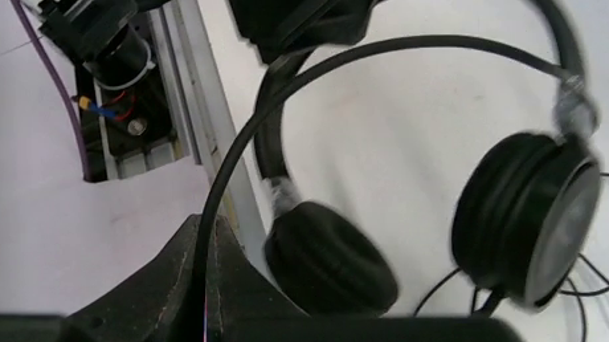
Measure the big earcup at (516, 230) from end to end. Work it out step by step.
True span ≈ 6.2 cm
Edge pixels: (492, 288), (555, 141)
Span in the image = √((555 - 492)² + (288 - 141)²) = 160 px
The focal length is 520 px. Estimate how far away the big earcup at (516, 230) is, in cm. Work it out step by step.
Distance = focal length · true span / span in the image = 520 · 6.2 / 160 = 20.1 cm
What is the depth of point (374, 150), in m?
0.436
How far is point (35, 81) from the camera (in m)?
0.601
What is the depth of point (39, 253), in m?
0.497
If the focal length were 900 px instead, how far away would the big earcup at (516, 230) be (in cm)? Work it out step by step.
Distance = focal length · true span / span in the image = 900 · 6.2 / 160 = 34.9 cm
